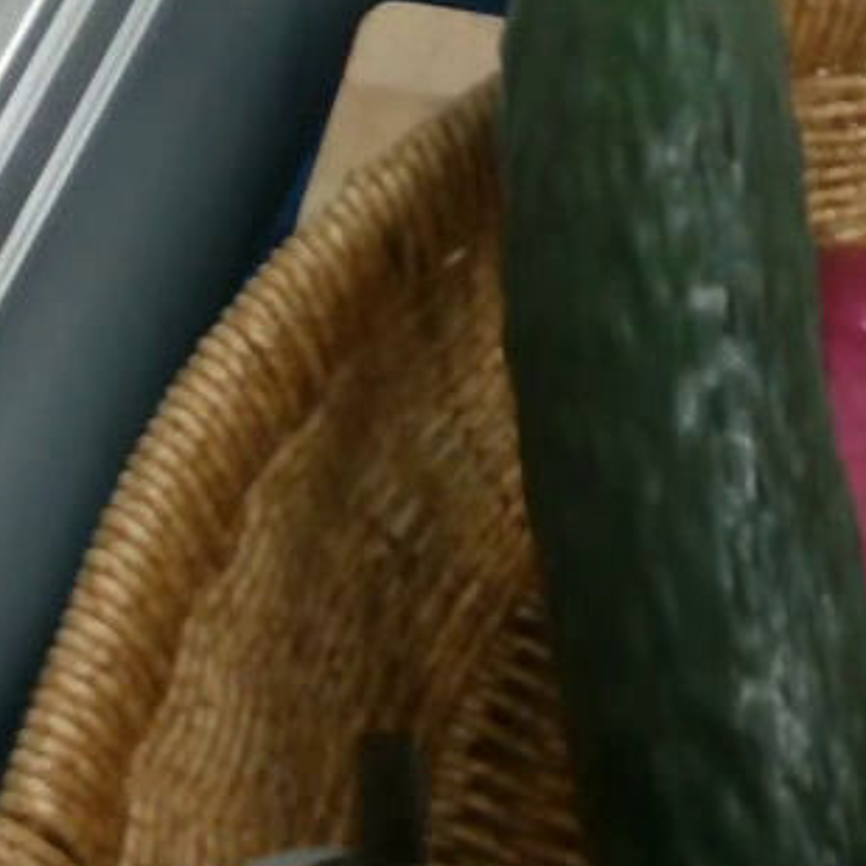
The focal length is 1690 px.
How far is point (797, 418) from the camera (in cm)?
19.3
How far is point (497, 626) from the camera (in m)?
0.283
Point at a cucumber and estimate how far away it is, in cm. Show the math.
Location: (727, 702)
Edges: (526, 485), (833, 434)
Size in pixels = √((833 - 526)² + (485 - 434)²) = 311 px
Real size ≈ 3.6 cm
Distance = focal length · real size / size in pixels = 1690 · 3.6 / 311 = 19.6 cm
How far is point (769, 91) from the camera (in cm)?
20.6
